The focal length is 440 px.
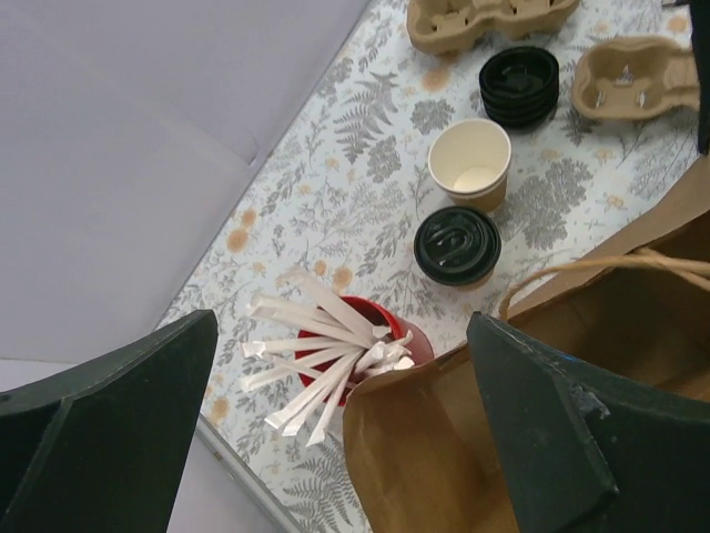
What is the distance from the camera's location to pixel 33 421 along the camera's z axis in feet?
0.209

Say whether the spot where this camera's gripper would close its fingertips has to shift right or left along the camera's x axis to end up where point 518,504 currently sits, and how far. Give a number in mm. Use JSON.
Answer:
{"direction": "right", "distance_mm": 45}

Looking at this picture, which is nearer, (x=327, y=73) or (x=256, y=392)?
(x=256, y=392)

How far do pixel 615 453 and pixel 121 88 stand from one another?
23.94 inches

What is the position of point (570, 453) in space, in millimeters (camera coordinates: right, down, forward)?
(43, 35, 83)

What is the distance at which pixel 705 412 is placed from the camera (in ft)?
0.220

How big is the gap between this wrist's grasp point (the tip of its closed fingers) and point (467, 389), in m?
0.390

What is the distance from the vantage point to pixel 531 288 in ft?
1.651

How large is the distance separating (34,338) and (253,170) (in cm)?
40.3

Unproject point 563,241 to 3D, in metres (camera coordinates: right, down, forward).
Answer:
(0.253, -0.034, 0.504)

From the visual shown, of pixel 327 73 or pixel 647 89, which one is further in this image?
pixel 327 73

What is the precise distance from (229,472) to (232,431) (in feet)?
0.211

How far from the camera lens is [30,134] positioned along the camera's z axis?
1.570 ft

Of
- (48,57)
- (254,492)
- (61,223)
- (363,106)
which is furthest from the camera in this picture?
(363,106)

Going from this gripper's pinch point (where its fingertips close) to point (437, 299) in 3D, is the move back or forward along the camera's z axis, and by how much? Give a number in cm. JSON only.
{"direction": "forward", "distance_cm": 39.7}

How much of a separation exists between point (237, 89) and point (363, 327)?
416 millimetres

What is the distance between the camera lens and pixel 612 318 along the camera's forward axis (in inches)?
18.20

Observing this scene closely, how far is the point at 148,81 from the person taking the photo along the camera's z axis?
54.2 centimetres

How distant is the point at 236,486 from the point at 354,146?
1.719 feet

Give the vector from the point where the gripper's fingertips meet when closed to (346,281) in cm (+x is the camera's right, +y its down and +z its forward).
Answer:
(0.2, -0.3, 45.4)

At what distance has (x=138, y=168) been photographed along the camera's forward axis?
587 mm

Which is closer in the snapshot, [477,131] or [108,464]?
[108,464]

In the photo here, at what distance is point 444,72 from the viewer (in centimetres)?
62.7

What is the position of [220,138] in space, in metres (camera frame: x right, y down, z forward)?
(-0.191, -0.201, 0.659)

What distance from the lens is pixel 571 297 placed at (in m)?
0.483

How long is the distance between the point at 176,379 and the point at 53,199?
530mm

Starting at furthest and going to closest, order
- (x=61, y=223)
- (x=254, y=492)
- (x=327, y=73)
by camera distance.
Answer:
1. (x=327, y=73)
2. (x=254, y=492)
3. (x=61, y=223)
